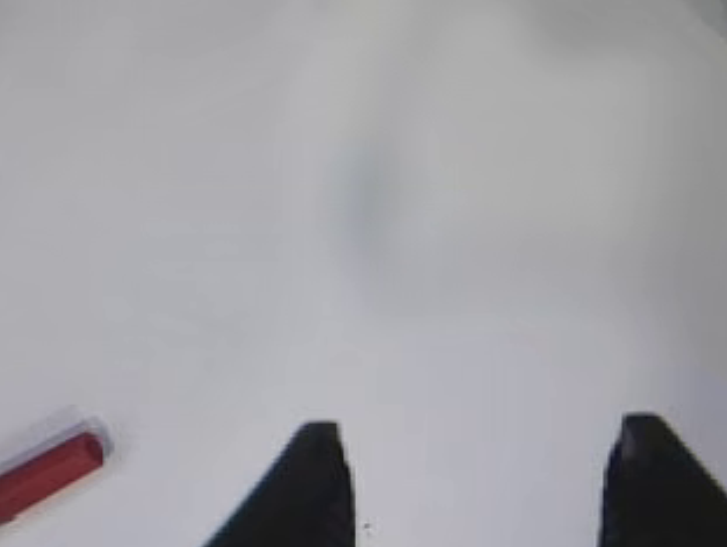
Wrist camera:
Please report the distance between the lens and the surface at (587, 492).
~33.5cm.

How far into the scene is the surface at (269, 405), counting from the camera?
~34.5cm.

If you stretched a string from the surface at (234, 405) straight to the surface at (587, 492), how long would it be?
~10.7cm.

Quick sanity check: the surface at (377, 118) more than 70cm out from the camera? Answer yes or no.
No.

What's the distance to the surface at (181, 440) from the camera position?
~34.9cm.

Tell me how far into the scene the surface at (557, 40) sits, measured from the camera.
~32.6cm.

